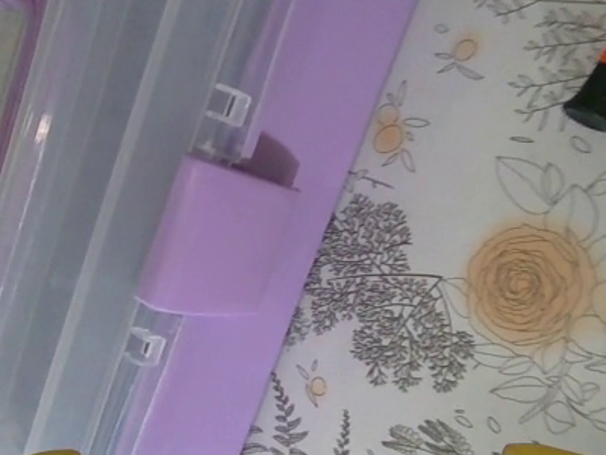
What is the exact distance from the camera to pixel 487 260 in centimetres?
20.2

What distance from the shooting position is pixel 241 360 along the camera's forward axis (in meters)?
0.227

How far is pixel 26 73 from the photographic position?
0.543 feet

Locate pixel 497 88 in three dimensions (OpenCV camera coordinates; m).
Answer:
(0.068, -0.048, 0.210)

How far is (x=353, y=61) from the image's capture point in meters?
0.218

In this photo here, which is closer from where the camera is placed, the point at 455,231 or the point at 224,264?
the point at 224,264

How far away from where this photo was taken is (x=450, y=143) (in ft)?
0.713

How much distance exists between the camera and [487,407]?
19.4 centimetres

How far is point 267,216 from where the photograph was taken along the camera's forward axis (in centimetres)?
19.6

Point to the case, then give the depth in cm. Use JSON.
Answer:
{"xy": [297, 69], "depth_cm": 19.5}

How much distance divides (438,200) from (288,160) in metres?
0.057

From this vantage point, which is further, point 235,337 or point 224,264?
point 235,337

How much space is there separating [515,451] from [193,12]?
0.135 m

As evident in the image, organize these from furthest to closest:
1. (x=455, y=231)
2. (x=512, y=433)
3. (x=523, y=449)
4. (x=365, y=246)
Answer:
(x=365, y=246), (x=455, y=231), (x=512, y=433), (x=523, y=449)

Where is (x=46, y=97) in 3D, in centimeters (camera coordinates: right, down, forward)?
(-7.1, -3.6, 16.3)

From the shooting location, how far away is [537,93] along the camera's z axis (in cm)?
20.1

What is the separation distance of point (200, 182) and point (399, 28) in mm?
111
